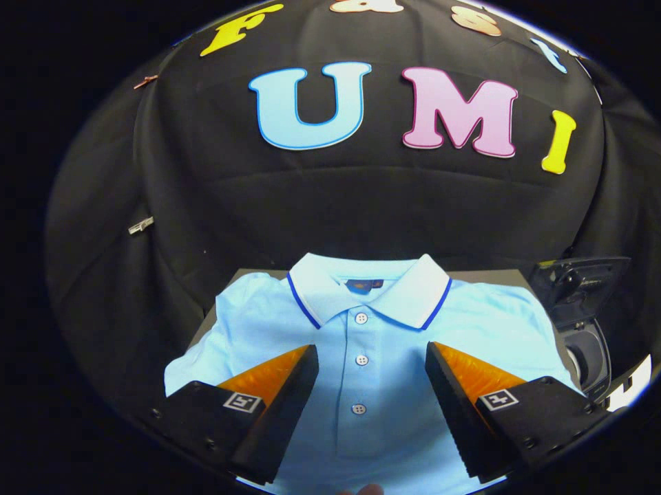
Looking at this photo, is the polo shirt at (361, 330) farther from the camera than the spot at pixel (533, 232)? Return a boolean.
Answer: false
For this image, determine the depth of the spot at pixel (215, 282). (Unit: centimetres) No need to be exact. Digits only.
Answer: 94
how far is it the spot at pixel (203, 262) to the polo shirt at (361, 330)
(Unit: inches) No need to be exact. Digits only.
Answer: 36
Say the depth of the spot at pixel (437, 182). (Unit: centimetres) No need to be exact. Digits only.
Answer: 58
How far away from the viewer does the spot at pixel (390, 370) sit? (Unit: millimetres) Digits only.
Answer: 133
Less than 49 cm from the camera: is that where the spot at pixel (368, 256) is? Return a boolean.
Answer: false
